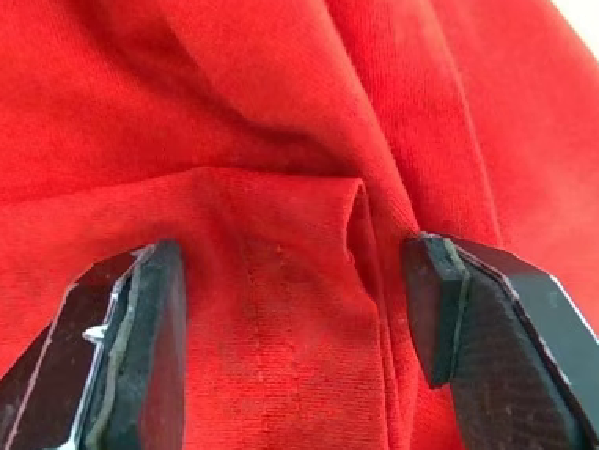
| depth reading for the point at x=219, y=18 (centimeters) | 8.3 |
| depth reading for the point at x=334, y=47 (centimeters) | 8.5 |
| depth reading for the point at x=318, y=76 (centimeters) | 8.5 |
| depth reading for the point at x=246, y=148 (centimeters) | 9.7 |
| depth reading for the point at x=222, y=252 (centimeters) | 10.0 |
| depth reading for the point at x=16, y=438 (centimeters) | 5.8 |
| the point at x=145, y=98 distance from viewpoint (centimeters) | 9.4 |
